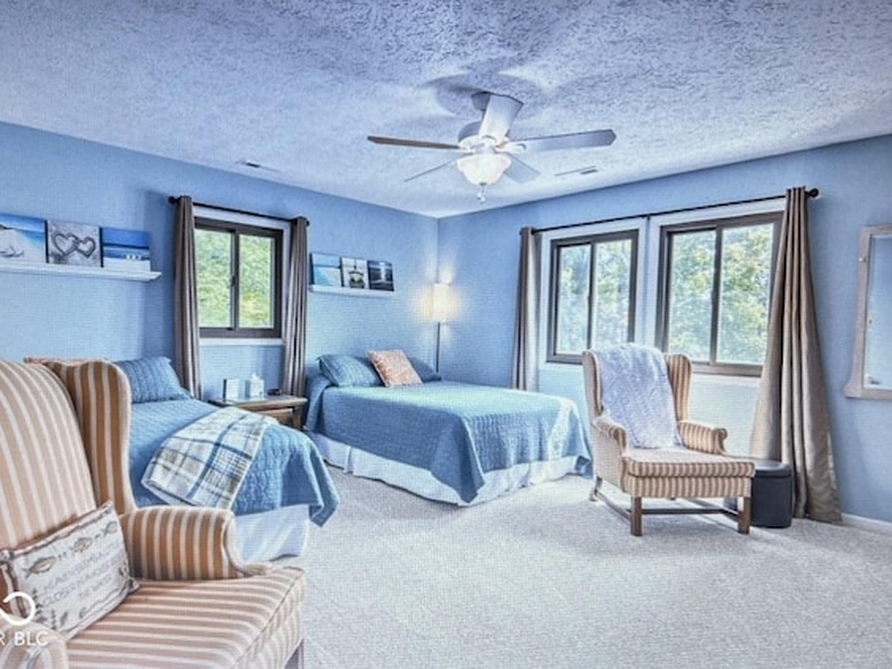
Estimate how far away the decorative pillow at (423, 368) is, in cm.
537.5
